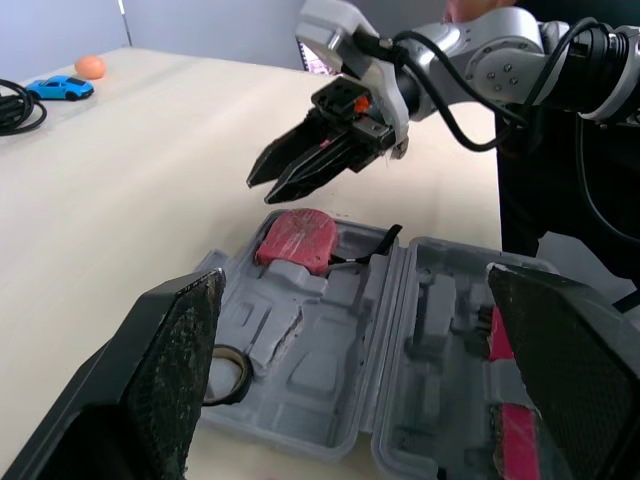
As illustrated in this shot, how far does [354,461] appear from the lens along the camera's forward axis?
0.206m

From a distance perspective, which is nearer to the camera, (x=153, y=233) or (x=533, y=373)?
(x=533, y=373)

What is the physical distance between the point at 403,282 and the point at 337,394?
103 mm

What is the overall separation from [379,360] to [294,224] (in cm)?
14.5

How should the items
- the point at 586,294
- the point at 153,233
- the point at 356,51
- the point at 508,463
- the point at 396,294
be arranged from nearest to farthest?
the point at 586,294 < the point at 508,463 < the point at 356,51 < the point at 396,294 < the point at 153,233

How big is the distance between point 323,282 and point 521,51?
0.687 ft

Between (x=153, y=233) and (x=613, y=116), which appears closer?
(x=613, y=116)

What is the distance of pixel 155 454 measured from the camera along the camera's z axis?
0.204 feet

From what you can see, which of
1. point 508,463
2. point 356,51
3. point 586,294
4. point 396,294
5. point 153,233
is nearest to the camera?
point 586,294

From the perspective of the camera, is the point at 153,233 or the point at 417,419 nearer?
the point at 417,419

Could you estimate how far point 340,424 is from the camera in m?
0.210

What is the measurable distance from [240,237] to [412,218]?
16.4cm

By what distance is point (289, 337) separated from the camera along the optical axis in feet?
0.848

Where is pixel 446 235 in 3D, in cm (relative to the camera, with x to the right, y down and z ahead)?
(11.1, -0.6, 36.2)

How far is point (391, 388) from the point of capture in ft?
0.751

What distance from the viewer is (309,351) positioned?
0.251 m

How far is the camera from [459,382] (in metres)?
0.237

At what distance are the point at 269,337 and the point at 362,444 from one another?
85 mm

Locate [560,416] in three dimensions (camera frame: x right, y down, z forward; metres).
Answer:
(0.044, 0.033, 0.073)

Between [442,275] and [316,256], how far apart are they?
9.9 centimetres

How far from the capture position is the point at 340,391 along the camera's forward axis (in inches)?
8.89

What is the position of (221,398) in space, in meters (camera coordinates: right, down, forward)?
(-0.058, 0.087, 0.220)

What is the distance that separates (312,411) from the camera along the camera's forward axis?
0.219m
